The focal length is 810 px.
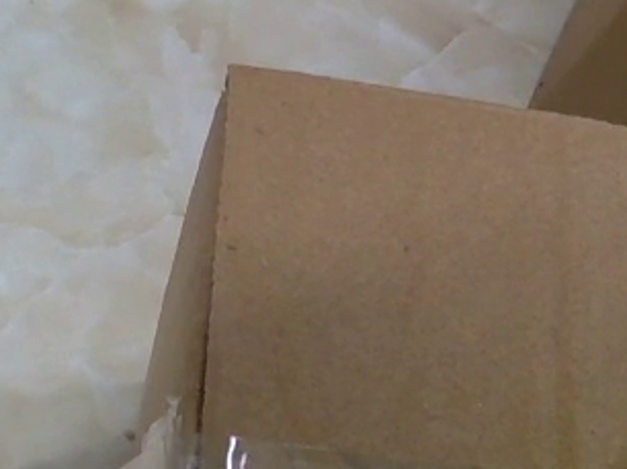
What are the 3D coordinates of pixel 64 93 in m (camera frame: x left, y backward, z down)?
(0.083, -0.267, -0.047)

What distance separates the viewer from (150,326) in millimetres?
243

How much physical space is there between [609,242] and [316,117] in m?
0.04

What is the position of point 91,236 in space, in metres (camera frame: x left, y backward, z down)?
(0.068, -0.250, 0.000)

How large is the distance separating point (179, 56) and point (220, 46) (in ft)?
0.05

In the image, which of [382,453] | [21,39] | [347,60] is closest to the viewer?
[382,453]

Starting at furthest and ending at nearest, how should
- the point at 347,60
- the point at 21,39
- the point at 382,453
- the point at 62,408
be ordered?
the point at 347,60
the point at 21,39
the point at 62,408
the point at 382,453

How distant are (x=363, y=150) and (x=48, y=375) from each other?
165 mm

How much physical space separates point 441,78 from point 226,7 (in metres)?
0.09

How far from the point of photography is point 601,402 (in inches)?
3.59

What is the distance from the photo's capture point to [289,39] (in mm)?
297

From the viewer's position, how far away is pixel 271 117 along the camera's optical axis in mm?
95

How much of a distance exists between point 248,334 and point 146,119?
197 millimetres

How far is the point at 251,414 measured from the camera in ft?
0.27

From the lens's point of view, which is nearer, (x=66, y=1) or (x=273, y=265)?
(x=273, y=265)

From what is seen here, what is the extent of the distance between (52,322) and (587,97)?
19.7 centimetres

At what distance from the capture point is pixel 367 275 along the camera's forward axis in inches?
3.55

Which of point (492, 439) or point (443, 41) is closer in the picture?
point (492, 439)

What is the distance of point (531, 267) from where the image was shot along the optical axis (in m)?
0.10

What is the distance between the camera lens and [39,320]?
237 mm

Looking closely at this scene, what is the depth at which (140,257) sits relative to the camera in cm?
25.1

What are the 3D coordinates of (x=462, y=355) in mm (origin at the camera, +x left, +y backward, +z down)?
(-16, -89, 13)
